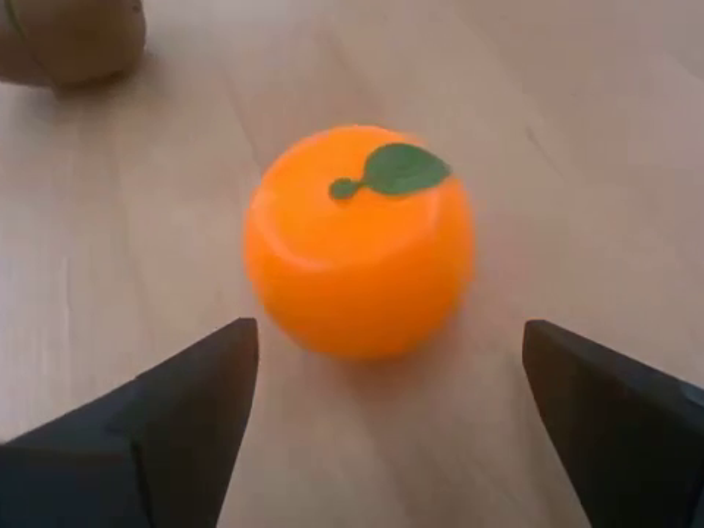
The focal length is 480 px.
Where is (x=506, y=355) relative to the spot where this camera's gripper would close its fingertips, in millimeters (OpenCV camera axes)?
(28, 6, 13)

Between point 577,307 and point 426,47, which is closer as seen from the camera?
point 577,307

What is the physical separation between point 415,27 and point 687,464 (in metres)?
0.171

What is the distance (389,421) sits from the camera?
12.0 centimetres

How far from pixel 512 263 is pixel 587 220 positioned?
2.6cm

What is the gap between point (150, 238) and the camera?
0.157m

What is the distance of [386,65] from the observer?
177mm

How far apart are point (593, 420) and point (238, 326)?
0.068 meters

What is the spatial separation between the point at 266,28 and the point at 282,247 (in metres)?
0.141

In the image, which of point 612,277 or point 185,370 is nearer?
point 185,370

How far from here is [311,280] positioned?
0.093 meters

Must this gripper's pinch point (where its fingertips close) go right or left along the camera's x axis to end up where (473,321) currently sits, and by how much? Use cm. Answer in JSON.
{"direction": "right", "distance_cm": 2.1}

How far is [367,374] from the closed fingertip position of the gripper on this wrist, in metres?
0.022

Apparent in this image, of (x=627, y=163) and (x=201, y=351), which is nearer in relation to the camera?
(x=201, y=351)

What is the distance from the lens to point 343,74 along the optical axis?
0.178 metres

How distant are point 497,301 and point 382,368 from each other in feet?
0.119

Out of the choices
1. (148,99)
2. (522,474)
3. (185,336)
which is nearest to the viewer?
(522,474)

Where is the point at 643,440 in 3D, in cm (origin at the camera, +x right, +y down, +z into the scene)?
(4.5, 2.7, 7.2)

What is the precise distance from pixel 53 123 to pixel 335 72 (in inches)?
4.57

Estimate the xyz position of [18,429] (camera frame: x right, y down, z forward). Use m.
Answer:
(-0.094, 0.047, 0.135)

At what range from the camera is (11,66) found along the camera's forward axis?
171 millimetres

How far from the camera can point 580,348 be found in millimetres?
89

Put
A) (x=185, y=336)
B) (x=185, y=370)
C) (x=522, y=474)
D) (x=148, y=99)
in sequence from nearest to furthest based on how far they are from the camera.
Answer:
1. (x=185, y=370)
2. (x=522, y=474)
3. (x=185, y=336)
4. (x=148, y=99)

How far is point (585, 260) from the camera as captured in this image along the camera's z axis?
0.427 feet

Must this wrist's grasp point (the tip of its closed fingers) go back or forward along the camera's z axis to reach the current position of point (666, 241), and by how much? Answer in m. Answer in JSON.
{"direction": "forward", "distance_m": 0.020}

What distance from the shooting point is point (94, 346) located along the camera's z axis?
0.143 m

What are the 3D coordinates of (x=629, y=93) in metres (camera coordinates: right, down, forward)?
(0.091, -0.056, 0.154)
